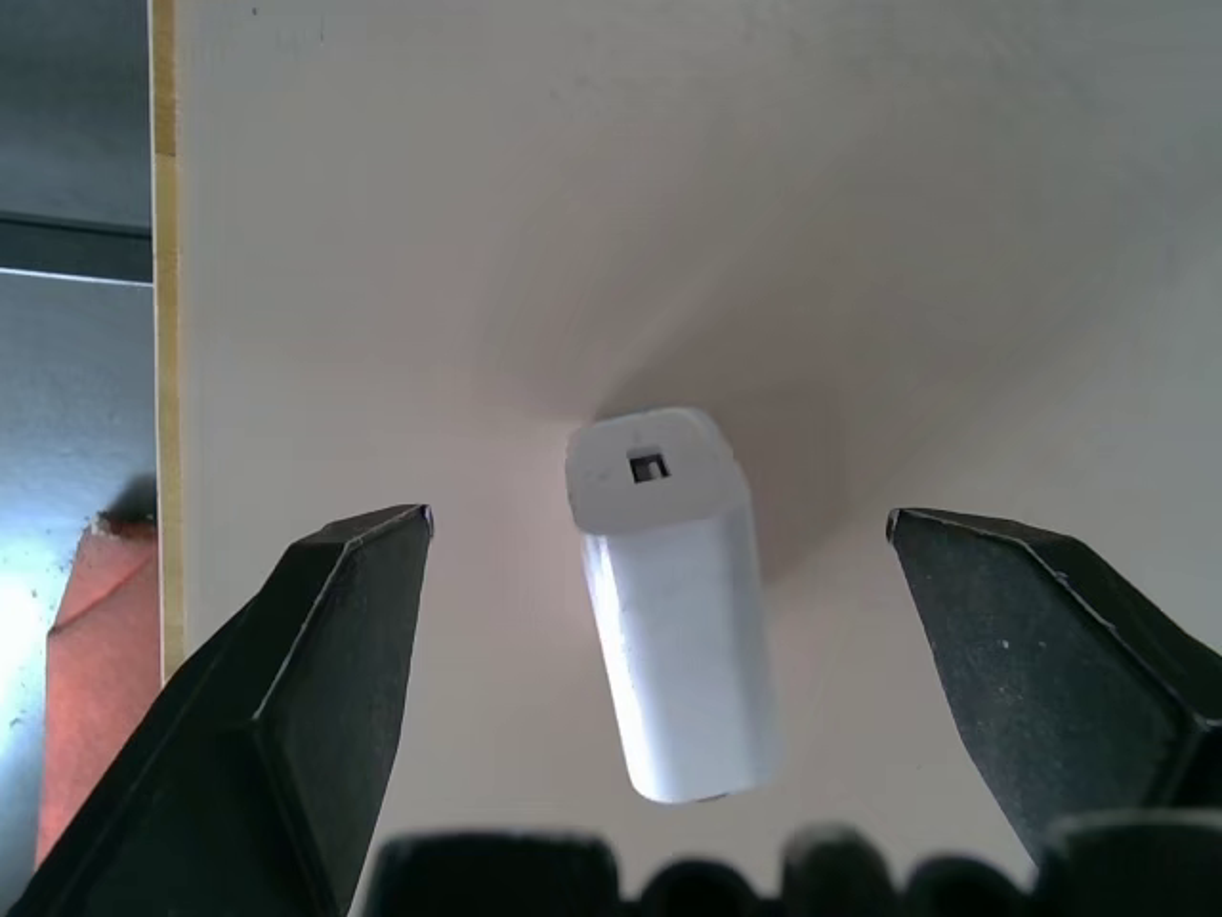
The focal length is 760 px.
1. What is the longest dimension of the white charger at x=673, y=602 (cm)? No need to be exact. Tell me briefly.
Measured along its longest side, the white charger at x=673, y=602 is about 6 centimetres.
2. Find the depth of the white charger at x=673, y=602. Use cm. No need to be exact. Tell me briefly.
Along the camera's viewing axis, the white charger at x=673, y=602 is 10 centimetres out.
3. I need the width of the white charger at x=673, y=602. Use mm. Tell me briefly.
In reality, the white charger at x=673, y=602 is 24 millimetres wide.
